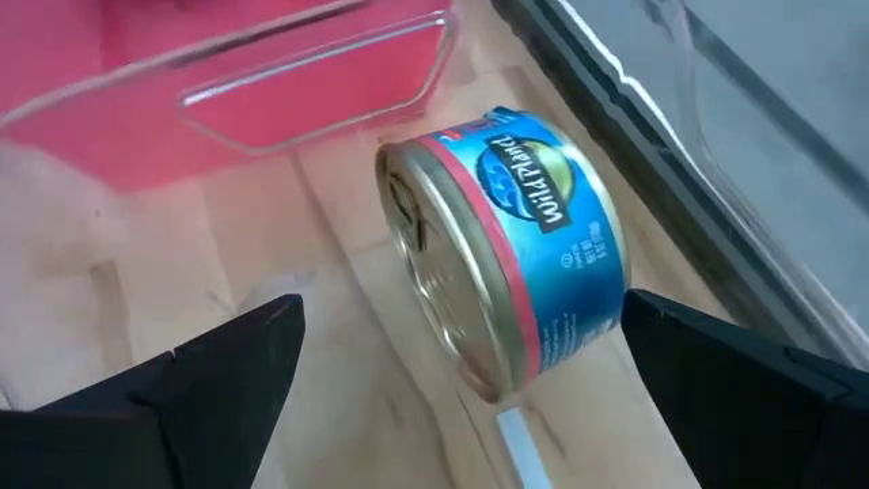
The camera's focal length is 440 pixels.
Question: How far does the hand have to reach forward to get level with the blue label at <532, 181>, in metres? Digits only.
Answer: 0.008

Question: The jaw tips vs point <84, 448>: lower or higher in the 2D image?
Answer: Higher

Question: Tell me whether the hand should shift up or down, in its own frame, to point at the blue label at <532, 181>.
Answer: up

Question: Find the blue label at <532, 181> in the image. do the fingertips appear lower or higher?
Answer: Lower

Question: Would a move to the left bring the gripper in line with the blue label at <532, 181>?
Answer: No

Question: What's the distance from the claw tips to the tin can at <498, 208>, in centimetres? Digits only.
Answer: 2.7

